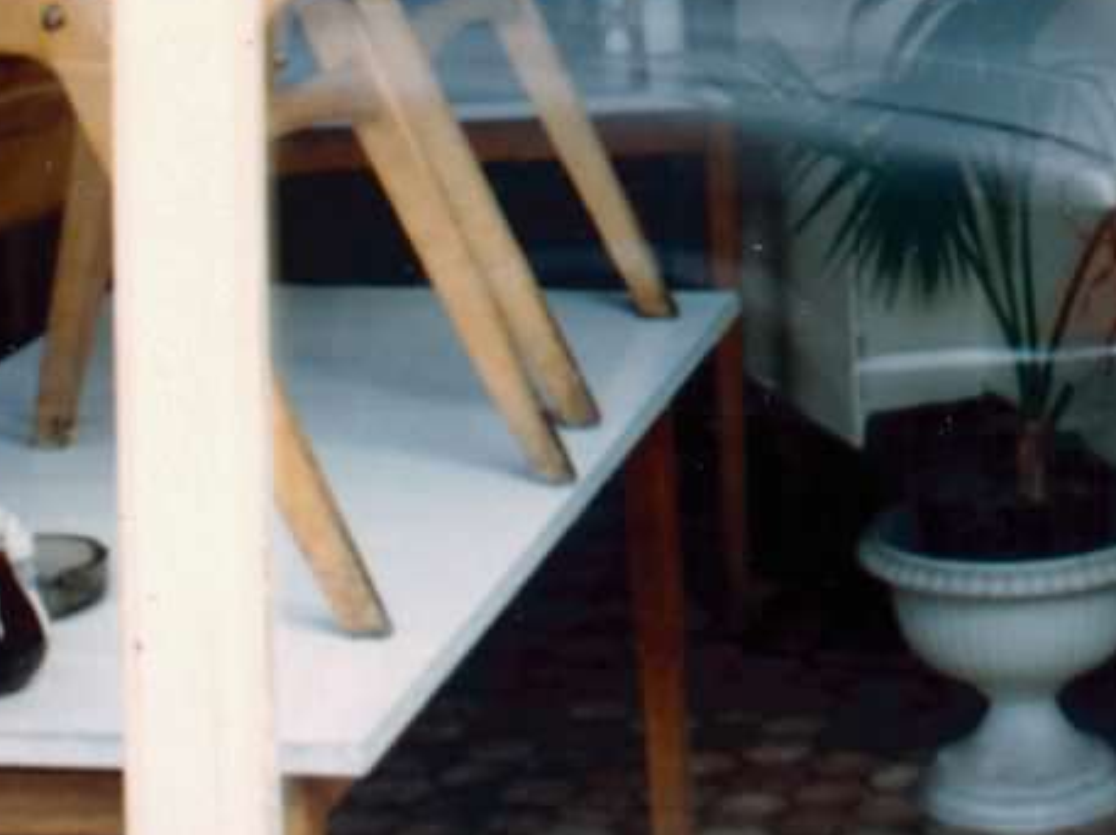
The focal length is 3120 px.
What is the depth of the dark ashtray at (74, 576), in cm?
249.6
